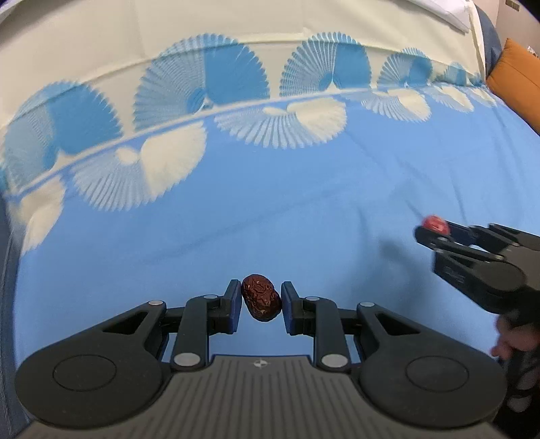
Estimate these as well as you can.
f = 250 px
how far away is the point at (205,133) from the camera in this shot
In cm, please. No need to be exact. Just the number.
44

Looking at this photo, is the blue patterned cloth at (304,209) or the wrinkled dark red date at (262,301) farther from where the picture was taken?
blue patterned cloth

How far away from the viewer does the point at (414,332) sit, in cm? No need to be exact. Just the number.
7

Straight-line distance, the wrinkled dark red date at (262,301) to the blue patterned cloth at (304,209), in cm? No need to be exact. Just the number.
23

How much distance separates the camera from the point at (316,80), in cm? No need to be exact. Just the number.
50

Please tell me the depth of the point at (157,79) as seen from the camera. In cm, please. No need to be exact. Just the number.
37

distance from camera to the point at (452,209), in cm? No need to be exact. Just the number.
33

